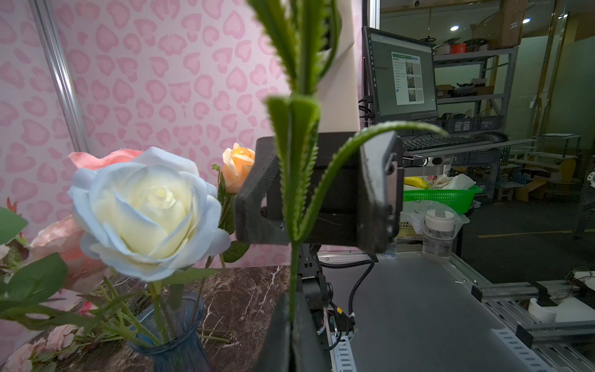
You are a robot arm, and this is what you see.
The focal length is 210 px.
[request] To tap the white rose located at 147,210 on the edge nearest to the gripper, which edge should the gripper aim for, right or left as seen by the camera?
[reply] Right.
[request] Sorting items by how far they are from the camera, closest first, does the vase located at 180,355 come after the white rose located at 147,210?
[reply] Yes.
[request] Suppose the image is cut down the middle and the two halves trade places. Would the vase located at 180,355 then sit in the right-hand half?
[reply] Yes.
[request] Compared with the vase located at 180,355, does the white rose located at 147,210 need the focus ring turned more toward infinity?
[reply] No.
